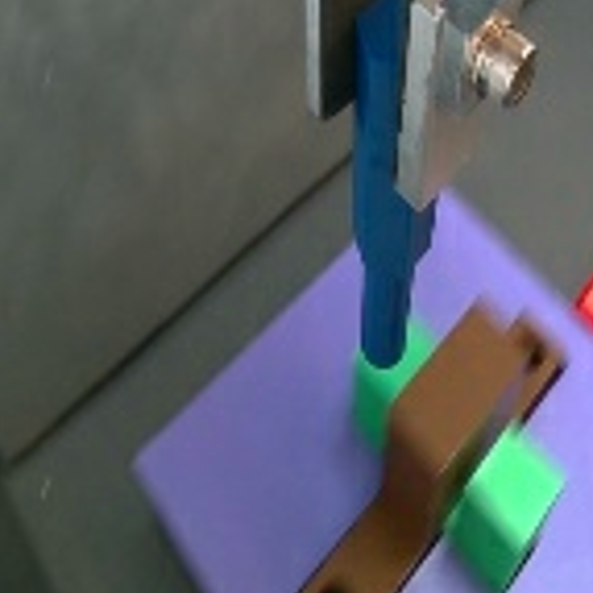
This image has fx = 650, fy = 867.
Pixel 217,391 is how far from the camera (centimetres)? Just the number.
36.6
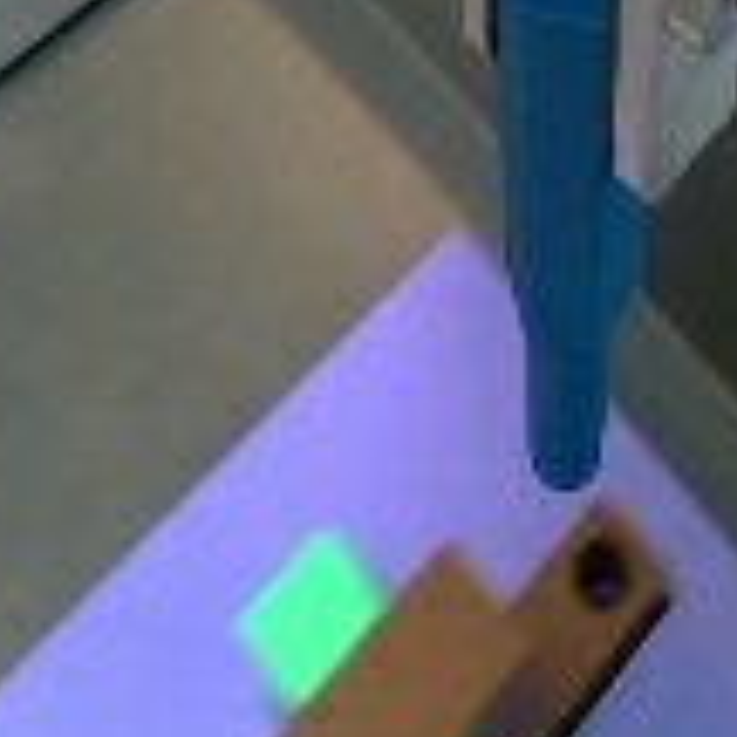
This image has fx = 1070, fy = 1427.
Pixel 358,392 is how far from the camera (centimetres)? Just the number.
37.6
